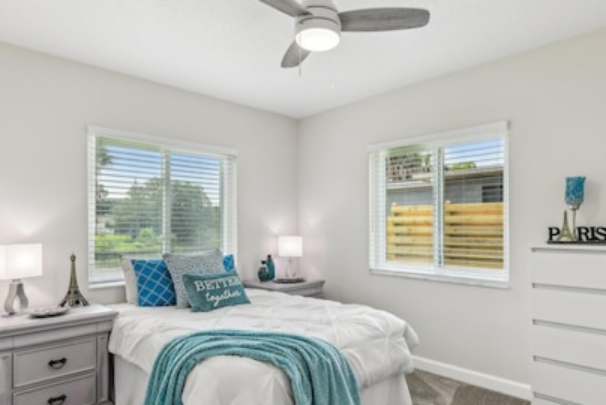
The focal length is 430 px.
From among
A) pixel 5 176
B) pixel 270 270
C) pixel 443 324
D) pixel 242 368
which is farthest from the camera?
pixel 270 270

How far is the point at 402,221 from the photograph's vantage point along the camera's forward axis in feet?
13.5

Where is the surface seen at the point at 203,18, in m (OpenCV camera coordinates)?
(-0.62, -1.13, 2.79)

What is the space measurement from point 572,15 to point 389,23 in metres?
1.33

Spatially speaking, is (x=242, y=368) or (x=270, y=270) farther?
(x=270, y=270)

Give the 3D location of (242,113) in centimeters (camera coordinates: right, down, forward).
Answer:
(-63, -92, 461)

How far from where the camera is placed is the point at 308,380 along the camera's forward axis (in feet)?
6.74

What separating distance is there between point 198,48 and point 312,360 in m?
2.35

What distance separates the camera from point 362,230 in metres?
4.34

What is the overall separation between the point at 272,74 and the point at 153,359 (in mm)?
2433

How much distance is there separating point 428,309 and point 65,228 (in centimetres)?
304

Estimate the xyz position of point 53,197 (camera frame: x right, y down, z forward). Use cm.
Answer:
(-186, -3, 328)

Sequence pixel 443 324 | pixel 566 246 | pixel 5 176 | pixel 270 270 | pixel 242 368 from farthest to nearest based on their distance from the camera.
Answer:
pixel 270 270 > pixel 443 324 > pixel 5 176 > pixel 566 246 > pixel 242 368

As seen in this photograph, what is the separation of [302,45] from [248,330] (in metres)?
1.61

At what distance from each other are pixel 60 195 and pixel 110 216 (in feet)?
1.36

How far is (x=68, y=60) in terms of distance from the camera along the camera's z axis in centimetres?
345

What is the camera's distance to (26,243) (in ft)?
10.1

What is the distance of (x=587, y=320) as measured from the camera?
240 cm

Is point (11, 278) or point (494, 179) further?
point (494, 179)

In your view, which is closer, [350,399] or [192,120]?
[350,399]

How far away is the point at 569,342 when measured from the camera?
8.07ft

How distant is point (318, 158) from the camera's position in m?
4.84

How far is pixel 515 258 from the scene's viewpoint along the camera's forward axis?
10.6 ft
